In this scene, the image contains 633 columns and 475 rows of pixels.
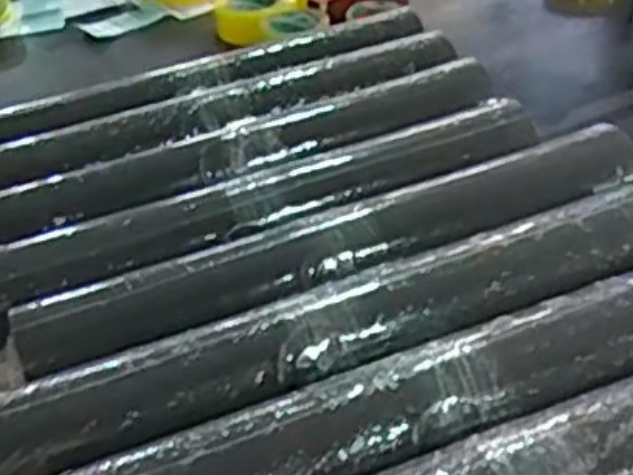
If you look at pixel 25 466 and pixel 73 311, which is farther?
pixel 73 311

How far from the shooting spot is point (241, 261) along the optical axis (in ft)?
2.51

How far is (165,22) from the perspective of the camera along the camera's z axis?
1355 mm

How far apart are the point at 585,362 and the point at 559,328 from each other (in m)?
0.03

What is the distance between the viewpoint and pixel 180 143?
91.2 centimetres

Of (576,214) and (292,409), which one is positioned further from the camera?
(576,214)

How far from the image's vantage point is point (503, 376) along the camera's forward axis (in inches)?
25.47

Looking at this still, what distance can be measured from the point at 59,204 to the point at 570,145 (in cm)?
49.9

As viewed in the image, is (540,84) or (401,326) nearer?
(401,326)

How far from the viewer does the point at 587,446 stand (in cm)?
57.7

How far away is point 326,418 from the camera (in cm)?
60.7

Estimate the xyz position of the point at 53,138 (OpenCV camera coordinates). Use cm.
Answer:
(-27.8, -10.4, 92.0)

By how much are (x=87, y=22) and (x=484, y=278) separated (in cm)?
83.7

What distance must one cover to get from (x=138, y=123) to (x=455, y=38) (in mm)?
535

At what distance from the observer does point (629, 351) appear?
0.67 m

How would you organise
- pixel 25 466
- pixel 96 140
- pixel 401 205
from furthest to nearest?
pixel 96 140 → pixel 401 205 → pixel 25 466

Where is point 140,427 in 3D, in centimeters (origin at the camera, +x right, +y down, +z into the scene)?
(-12.6, 13.6, 63.2)

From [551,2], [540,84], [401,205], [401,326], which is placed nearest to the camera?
[401,326]

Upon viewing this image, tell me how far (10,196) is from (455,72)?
0.49m

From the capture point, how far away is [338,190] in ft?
2.78

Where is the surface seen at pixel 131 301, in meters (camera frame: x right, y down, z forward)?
(-0.154, 0.053, 0.728)

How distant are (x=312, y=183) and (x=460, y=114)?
18.8 centimetres

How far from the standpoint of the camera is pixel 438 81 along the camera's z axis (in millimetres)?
975
